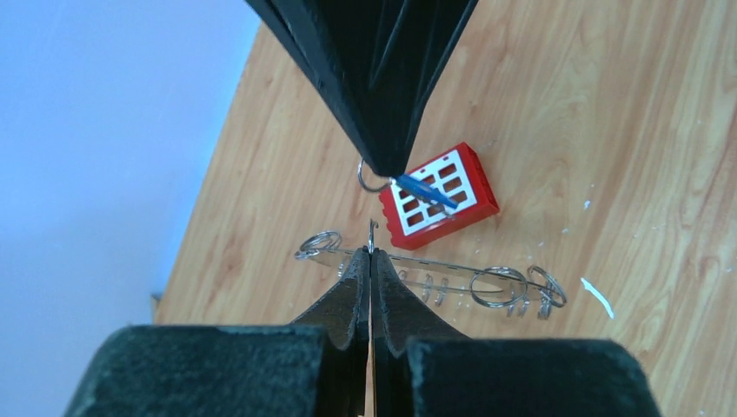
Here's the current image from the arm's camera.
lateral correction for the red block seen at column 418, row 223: 4 centimetres right.
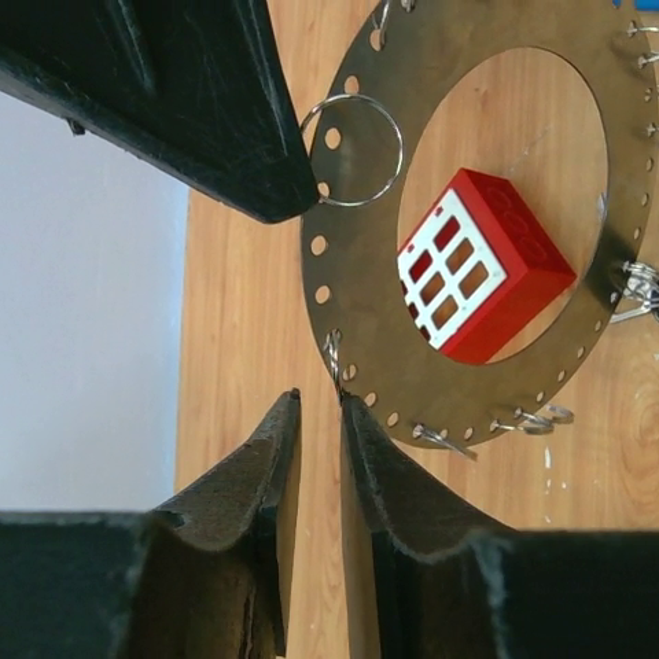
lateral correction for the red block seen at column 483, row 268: 7 centimetres right.
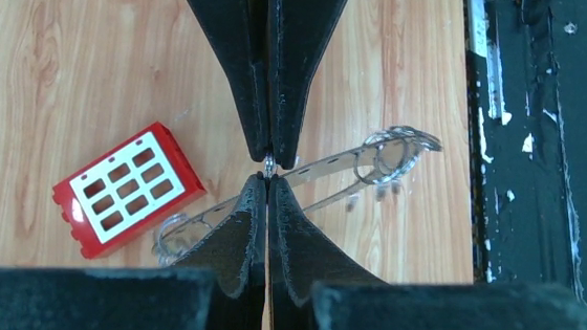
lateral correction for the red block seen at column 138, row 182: 10 centimetres left.
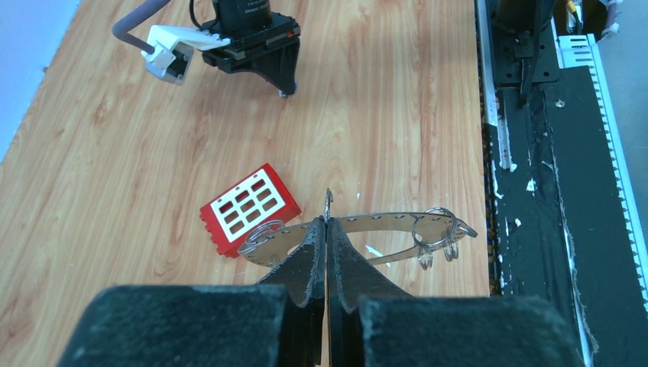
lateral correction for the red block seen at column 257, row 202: 8 centimetres left.
